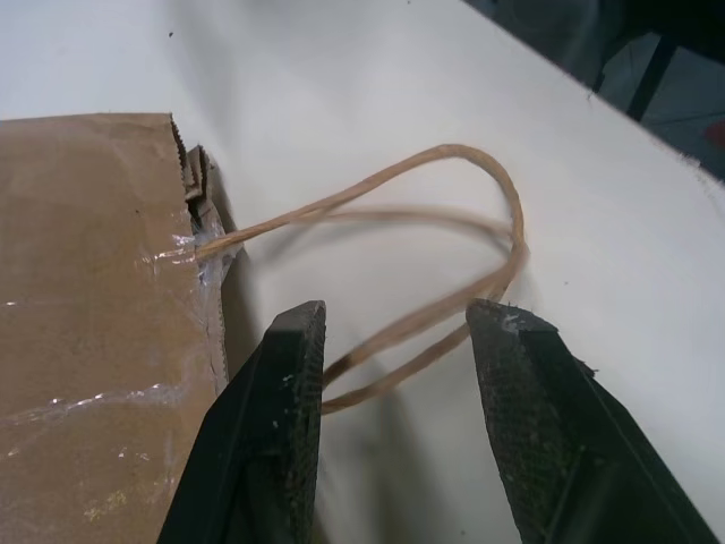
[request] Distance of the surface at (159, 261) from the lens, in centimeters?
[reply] 13.1 cm
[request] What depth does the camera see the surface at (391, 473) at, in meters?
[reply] 0.111 m
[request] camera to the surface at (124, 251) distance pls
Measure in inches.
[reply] 5.1 in
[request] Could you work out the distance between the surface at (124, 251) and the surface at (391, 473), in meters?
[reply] 0.097 m
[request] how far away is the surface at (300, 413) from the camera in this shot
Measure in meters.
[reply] 0.068 m
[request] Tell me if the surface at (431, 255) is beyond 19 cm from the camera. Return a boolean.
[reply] false
